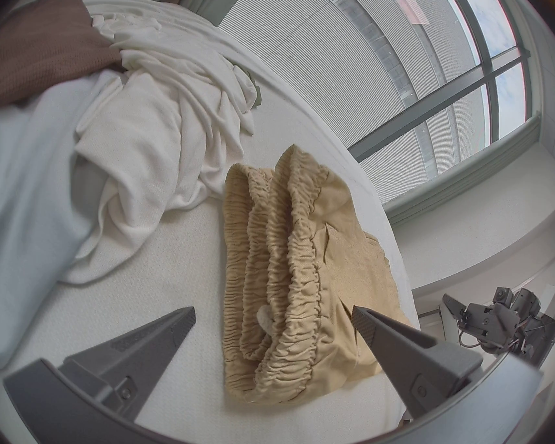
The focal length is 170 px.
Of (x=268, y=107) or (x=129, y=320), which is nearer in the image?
(x=129, y=320)

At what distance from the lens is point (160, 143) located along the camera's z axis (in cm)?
7.4

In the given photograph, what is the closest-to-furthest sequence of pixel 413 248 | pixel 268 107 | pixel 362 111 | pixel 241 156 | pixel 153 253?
pixel 153 253 < pixel 241 156 < pixel 268 107 < pixel 362 111 < pixel 413 248

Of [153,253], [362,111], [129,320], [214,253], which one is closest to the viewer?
[129,320]

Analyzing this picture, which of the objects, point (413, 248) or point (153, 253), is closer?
point (153, 253)

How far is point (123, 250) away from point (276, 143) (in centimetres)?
24.3

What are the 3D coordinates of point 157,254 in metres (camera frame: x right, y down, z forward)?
(-0.068, 0.018, 0.082)

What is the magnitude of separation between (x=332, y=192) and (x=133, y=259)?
142 mm

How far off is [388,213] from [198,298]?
194.3 cm

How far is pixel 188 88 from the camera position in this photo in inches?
3.47

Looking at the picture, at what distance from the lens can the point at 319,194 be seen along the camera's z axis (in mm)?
117

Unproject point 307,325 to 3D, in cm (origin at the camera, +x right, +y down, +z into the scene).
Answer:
(1.5, 5.0, 7.3)

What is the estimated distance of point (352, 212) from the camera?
8.28 inches

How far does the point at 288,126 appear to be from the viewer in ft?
1.097

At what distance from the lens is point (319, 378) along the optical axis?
0.067m

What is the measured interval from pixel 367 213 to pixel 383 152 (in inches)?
41.41

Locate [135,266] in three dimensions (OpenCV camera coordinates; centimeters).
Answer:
(-7.5, 2.3, 7.0)

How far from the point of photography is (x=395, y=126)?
105.6 centimetres

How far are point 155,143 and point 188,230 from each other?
5.7 cm

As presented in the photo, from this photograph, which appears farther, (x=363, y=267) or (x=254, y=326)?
(x=363, y=267)

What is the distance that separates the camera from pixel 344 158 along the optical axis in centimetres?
69.7

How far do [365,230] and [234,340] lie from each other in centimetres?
41.9

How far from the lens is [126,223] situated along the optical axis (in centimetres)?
6.5
